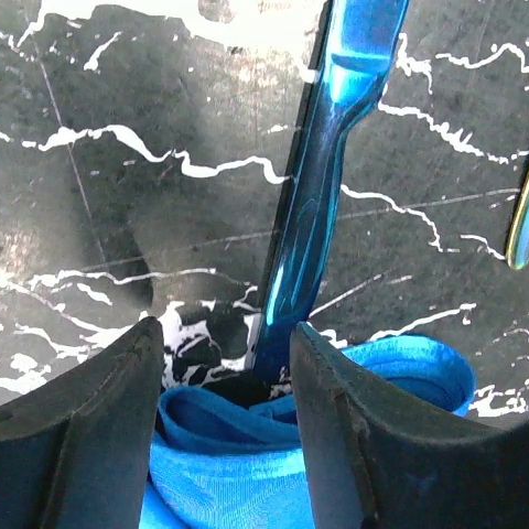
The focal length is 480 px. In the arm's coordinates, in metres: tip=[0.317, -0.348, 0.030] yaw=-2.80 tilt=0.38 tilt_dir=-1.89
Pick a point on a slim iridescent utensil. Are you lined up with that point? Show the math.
Slim iridescent utensil: pixel (524, 228)
Going straight down, the gripper lands at: (215, 301)
Error right in the picture: about 0.115 m
Error up in the picture: about 0.015 m
Picture right, in the arm's axes = (cos(yaw), sin(yaw)) = (cos(-2.80), sin(-2.80)) = (-0.942, -0.335)
Picture up, in the arm's axes = (-sin(yaw), cos(yaw)) = (0.335, -0.942)
Move = error right * picture right + error up * picture up = 0.115 * (-0.942, -0.335) + 0.015 * (0.335, -0.942) = (-0.103, -0.053) m
New position = tip + move = (0.317, -0.348) + (-0.103, -0.053) = (0.214, -0.401) m
Length of the move = sqrt((-0.103)^2 + (-0.053)^2) = 0.116 m
Lined up (within 0.02 m)? 0.116 >= 0.02, so no
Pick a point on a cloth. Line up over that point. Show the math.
Cloth: pixel (228, 482)
Going straight down, the gripper lands at: (215, 301)
Error right in the picture: about -0.005 m (measured parallel to the ground, though from here the point appears right of the landing spot)
Error up in the picture: about -0.043 m
Picture right, in the arm's axes = (cos(yaw), sin(yaw)) = (cos(-2.80), sin(-2.80)) = (-0.942, -0.335)
Picture up, in the arm's axes = (-sin(yaw), cos(yaw)) = (0.335, -0.942)
Move = error right * picture right + error up * picture up = -0.005 * (-0.942, -0.335) + (-0.043) * (0.335, -0.942) = (-0.010, 0.042) m
New position = tip + move = (0.317, -0.348) + (-0.010, 0.042) = (0.307, -0.306) m
Length of the move = sqrt((-0.010)^2 + 0.042^2) = 0.043 m
Lined up to begin with (within 0.02 m)? 0.043 >= 0.02, so no
